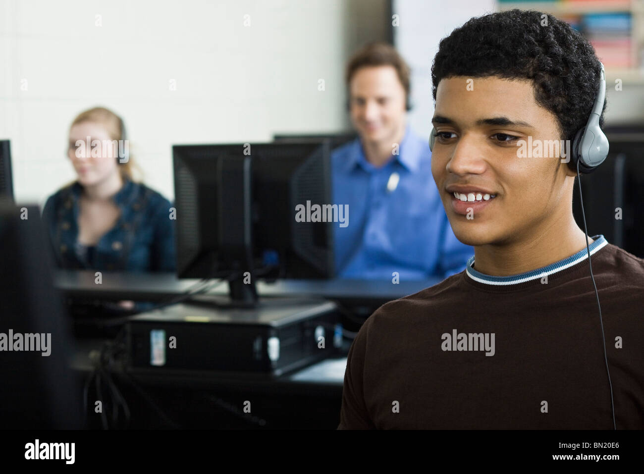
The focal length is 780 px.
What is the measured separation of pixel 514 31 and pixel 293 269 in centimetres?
120

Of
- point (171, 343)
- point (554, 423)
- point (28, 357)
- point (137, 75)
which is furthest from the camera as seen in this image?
point (137, 75)

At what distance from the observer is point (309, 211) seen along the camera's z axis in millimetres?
2168

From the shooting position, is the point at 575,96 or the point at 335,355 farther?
the point at 335,355

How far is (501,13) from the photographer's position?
1.17m

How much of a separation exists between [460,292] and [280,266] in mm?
1081

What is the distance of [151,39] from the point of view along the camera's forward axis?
389cm

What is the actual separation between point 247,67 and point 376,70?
4.34 ft

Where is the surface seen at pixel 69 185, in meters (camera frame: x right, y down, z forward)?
(-1.02, -0.21, 3.15)

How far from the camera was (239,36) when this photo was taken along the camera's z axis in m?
4.36

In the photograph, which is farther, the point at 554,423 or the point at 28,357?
the point at 554,423

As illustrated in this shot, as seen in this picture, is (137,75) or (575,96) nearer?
(575,96)

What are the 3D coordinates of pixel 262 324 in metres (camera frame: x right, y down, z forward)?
(-0.15, 0.22, 1.97)

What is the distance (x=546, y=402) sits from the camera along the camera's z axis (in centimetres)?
103

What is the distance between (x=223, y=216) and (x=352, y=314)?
51 cm

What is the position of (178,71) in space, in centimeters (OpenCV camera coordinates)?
(-74, -85, 403)

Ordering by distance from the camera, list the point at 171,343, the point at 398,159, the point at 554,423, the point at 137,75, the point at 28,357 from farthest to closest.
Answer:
the point at 137,75
the point at 398,159
the point at 171,343
the point at 554,423
the point at 28,357

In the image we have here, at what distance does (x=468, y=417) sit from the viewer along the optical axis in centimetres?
108

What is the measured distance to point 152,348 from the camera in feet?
6.82

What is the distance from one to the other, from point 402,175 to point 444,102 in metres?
2.08

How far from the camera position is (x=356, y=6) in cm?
501

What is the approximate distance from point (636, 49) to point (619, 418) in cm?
403

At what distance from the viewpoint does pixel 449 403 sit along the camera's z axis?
1.10 metres
